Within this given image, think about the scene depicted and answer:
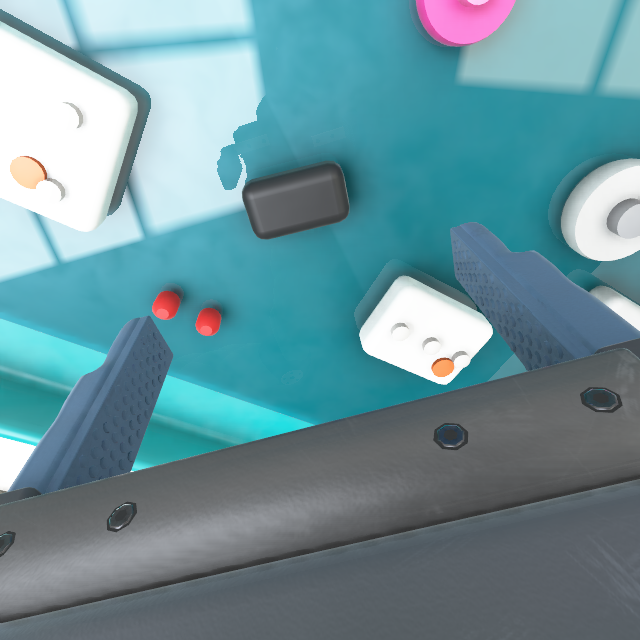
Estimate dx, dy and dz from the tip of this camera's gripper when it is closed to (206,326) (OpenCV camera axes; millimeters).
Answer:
(-70, 13, 128)

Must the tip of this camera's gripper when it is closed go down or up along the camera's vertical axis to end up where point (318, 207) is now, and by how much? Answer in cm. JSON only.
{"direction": "up", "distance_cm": 5.5}

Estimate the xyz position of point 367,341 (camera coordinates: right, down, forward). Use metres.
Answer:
(0.033, 0.015, 0.288)

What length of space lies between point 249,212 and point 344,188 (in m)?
0.056

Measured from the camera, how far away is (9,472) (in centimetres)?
38.8

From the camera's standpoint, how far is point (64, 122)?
0.195 m

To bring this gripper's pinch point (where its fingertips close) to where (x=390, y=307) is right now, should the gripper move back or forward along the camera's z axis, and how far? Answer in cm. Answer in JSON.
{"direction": "forward", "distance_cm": 12.3}

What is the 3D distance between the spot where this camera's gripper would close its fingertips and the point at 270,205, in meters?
0.101

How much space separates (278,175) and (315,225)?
3.5cm

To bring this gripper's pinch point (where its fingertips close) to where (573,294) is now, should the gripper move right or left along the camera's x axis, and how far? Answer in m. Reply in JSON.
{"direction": "right", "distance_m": 0.065}

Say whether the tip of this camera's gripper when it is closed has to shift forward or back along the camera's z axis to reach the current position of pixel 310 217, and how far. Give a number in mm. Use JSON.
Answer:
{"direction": "forward", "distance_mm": 87}

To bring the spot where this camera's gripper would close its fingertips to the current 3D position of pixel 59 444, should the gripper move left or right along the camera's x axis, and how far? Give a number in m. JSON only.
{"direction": "left", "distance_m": 0.058}

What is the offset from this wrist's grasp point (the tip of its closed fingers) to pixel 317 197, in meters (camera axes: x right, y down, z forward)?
(0.005, -0.060, 0.081)

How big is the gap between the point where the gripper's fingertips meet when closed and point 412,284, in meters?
0.138

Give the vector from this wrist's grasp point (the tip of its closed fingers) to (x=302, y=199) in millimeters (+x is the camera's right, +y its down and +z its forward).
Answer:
(-4, -59, 81)

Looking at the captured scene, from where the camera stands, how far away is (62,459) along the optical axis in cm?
9.8

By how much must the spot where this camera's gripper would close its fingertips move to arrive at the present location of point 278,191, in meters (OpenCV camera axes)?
(-0.017, -0.063, 0.078)

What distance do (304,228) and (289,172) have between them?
0.106 feet

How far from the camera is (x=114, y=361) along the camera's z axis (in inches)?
5.08

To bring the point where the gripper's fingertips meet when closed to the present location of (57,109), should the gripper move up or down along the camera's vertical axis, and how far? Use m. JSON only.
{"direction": "up", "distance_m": 0.089}
